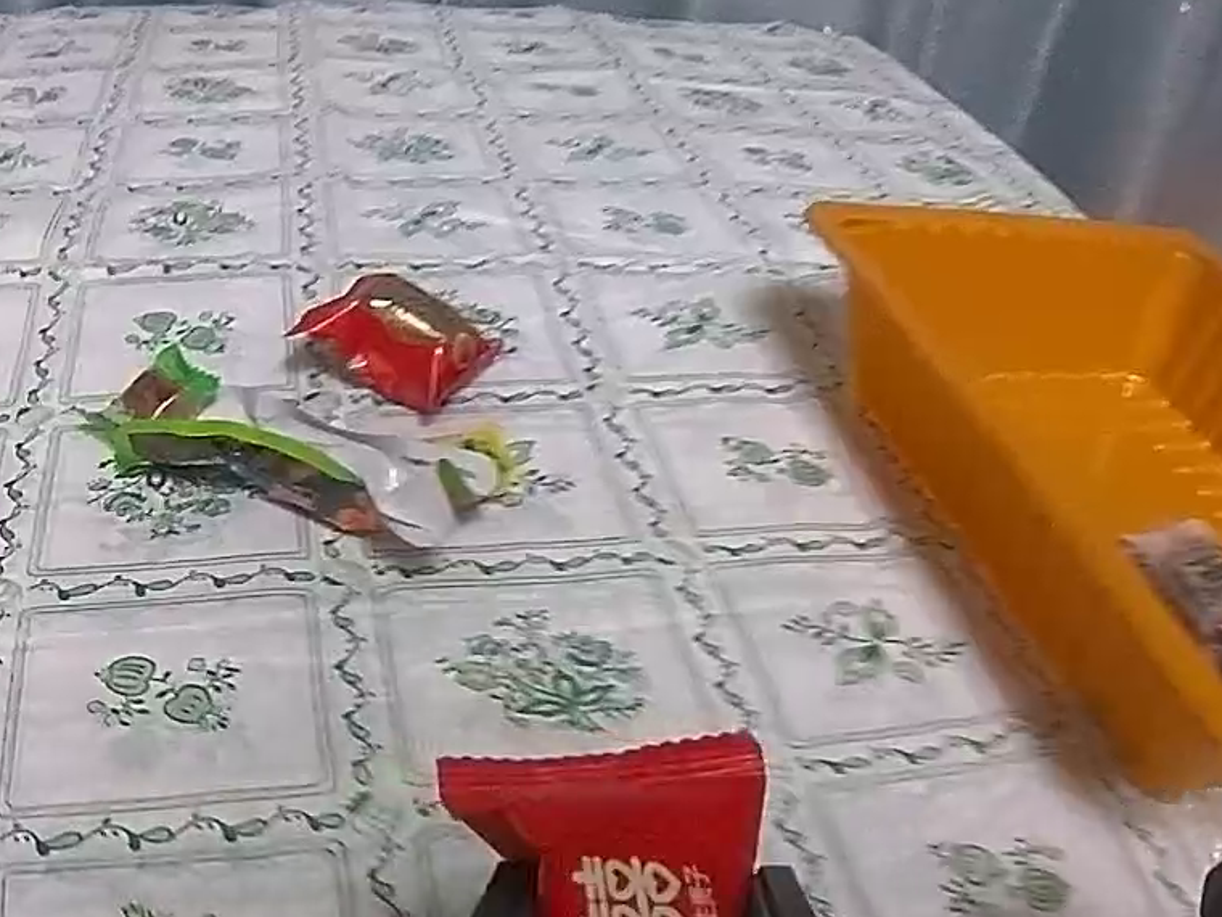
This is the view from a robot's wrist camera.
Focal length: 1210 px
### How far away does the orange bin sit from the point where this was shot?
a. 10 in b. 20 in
b. 20 in

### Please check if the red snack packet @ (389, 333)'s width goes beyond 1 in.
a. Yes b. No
a. Yes

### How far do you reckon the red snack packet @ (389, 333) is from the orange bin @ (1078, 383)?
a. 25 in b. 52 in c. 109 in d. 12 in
d. 12 in

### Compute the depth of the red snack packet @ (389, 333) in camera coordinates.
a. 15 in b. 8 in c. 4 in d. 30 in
a. 15 in

